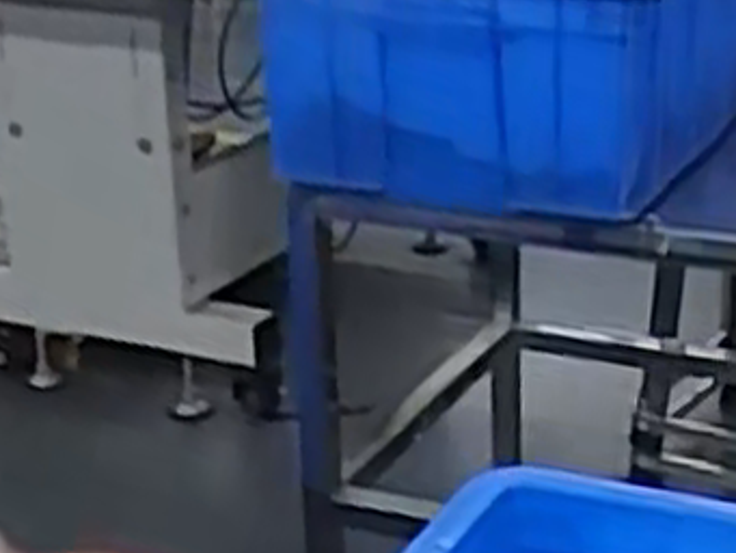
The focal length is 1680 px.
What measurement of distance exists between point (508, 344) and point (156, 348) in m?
0.528

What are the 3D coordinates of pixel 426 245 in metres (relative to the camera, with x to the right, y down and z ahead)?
(0.094, -0.050, 2.694)

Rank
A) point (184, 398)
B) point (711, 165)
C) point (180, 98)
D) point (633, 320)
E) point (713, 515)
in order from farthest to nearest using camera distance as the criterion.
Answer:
point (184, 398), point (180, 98), point (633, 320), point (711, 165), point (713, 515)

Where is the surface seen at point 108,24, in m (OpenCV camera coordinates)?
(-0.308, -0.301, 2.067)

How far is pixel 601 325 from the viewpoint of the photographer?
6.161 ft

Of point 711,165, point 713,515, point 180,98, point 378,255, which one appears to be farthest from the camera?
point 378,255

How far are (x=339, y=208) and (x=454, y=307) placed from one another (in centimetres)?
119.8

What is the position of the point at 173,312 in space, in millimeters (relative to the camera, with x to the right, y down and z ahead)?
(-250, 47, 2217)

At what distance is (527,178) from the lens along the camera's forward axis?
4.365ft

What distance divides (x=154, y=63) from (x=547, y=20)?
83.9cm

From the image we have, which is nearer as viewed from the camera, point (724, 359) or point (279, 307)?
point (724, 359)

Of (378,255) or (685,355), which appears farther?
(378,255)

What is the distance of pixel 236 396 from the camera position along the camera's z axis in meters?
2.339

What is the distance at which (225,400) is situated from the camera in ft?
7.708

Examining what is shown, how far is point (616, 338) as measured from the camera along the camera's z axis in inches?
75.41

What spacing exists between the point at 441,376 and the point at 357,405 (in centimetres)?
15.6

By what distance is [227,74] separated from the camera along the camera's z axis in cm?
257.8

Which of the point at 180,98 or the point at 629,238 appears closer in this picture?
the point at 629,238

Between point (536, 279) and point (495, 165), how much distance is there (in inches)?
21.51

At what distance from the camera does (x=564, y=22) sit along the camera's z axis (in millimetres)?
1294

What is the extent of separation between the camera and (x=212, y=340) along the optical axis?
220.9 centimetres

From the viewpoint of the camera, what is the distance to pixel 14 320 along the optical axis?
2.365 metres

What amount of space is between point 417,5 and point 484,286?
133.4 centimetres
